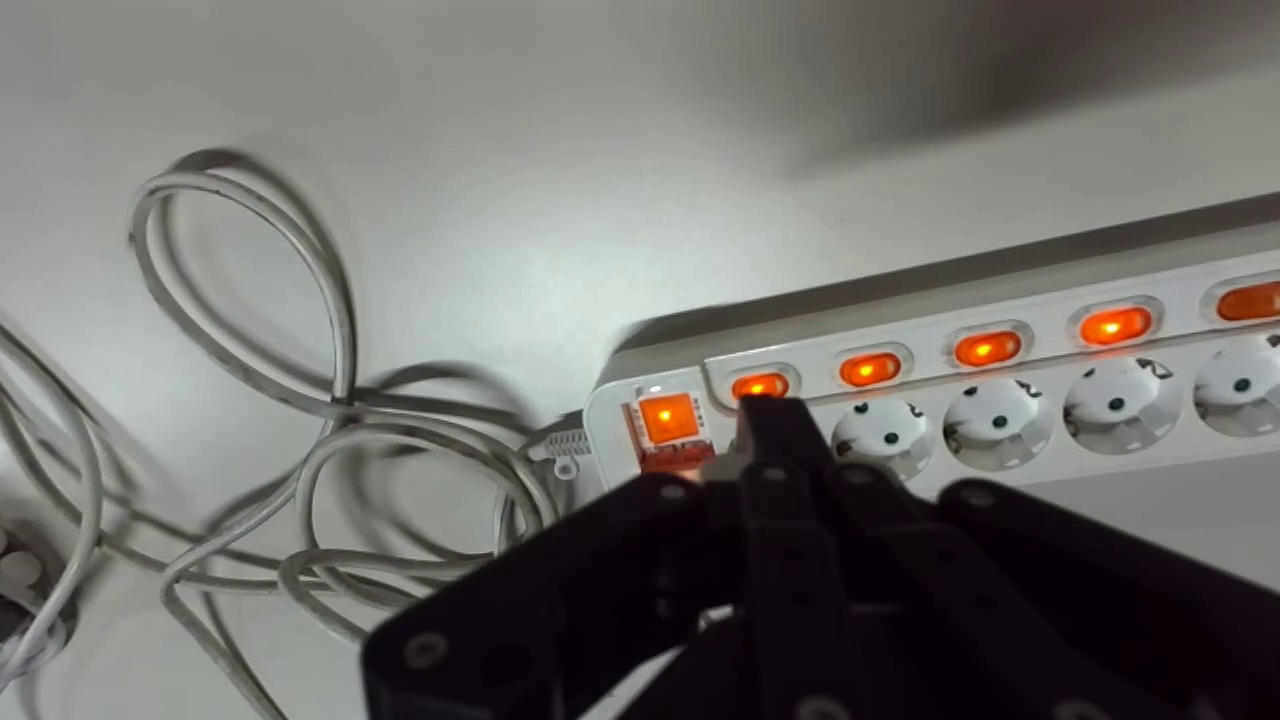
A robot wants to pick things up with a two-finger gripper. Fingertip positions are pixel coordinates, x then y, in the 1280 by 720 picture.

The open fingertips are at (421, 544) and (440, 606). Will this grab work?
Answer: No

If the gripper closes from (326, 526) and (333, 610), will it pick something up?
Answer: Yes

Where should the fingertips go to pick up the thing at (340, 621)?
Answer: [[307, 536], [358, 675]]

